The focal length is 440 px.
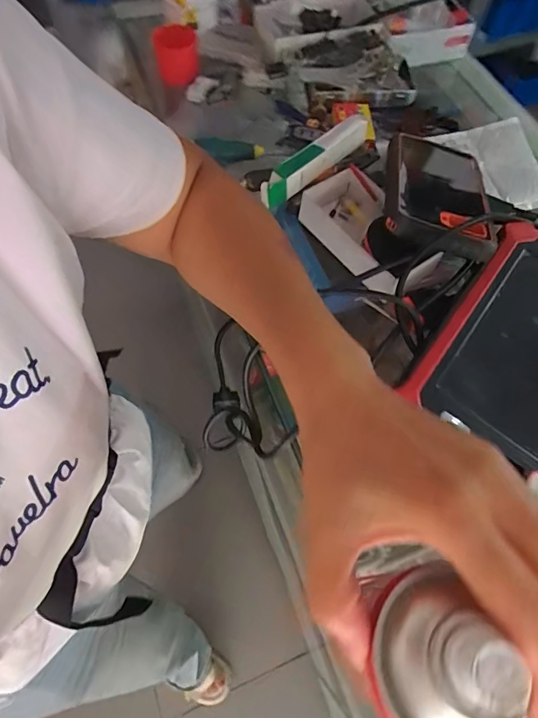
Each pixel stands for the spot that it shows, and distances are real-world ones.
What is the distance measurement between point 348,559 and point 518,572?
0.06 meters

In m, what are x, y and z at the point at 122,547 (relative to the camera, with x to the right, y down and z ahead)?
(-0.139, 0.178, 0.412)

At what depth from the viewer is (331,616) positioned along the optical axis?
0.519 ft

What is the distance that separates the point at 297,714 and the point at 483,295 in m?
1.09

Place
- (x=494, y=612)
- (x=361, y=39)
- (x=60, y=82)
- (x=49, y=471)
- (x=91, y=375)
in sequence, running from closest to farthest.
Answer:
1. (x=494, y=612)
2. (x=60, y=82)
3. (x=49, y=471)
4. (x=91, y=375)
5. (x=361, y=39)

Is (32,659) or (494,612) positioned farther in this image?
(32,659)

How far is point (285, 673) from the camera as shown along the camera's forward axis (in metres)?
1.10

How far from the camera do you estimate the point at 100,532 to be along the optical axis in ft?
1.27

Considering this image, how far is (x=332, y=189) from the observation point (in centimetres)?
57.1

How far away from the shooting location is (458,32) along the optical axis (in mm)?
694

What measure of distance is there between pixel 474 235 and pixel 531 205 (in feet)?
0.63

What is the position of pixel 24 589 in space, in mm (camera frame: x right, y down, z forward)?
(-139, 131, 248)

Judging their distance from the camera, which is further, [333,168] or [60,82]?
[333,168]

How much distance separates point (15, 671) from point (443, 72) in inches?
38.96

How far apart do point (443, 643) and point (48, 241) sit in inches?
8.83

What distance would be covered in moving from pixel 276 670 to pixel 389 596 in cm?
115.4

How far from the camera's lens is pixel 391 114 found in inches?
26.07

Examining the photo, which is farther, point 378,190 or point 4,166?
point 378,190

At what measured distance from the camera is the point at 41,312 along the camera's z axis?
220mm

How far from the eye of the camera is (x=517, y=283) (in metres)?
0.48

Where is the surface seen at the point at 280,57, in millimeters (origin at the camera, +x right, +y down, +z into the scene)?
(17, -434, 630)

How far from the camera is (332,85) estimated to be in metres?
0.63

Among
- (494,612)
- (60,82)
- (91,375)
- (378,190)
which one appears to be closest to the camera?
(494,612)
